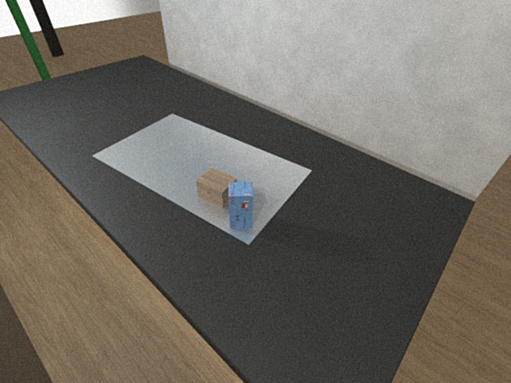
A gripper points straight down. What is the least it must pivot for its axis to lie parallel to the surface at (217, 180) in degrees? 90°
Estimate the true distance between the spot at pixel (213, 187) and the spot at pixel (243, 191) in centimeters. 9cm
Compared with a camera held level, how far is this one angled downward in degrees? 43°
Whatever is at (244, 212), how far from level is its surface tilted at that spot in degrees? 90°
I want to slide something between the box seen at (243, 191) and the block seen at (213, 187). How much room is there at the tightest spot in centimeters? 2cm
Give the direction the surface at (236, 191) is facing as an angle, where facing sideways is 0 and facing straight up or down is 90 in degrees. 90°
